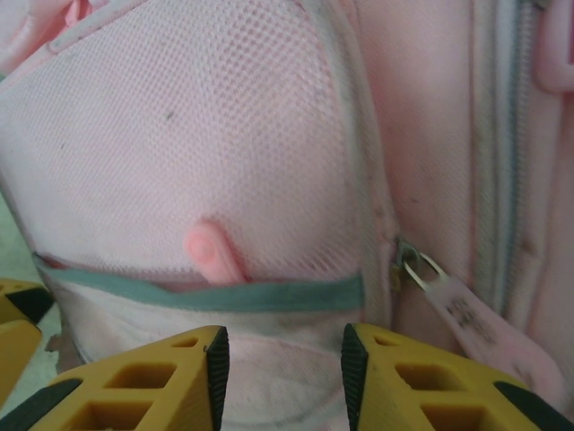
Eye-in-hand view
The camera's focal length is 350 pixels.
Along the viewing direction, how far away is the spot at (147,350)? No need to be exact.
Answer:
Approximately 0.07 m.
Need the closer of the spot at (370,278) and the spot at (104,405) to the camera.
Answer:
The spot at (104,405) is closer.
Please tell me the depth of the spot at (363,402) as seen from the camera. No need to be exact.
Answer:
Close to 0.08 m.
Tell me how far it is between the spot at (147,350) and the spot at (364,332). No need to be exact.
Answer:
0.05 m
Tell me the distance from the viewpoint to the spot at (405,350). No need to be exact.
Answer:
Somewhere near 0.07 m.
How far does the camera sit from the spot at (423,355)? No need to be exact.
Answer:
It's roughly 0.07 m from the lens.
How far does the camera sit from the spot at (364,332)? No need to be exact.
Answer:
That's 0.08 m.
